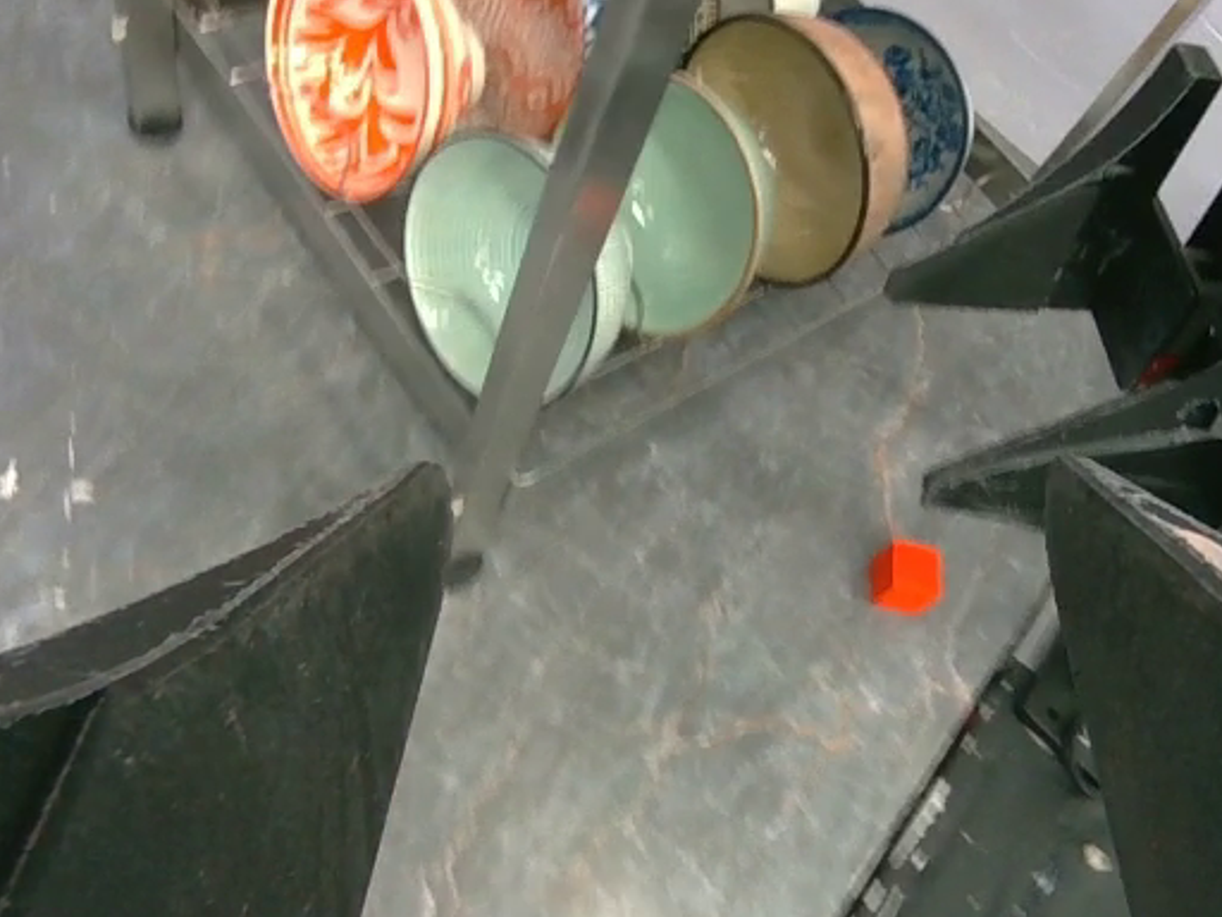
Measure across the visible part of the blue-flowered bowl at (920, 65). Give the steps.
Actual size ~ 10.1 cm
Edges: (888, 10), (940, 201)
Apparent size = sqrt((940 - 888)**2 + (201 - 10)**2) = 198 px
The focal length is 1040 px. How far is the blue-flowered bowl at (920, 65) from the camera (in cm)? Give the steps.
Distance = focal length * actual size / apparent size = 1040 * 10.1 / 198 = 53.1 cm
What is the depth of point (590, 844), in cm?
39.6
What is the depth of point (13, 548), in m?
0.376
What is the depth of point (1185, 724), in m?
0.101
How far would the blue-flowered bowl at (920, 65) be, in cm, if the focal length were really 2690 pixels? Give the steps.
Distance = focal length * actual size / apparent size = 2690 * 10.1 / 198 = 137.2 cm
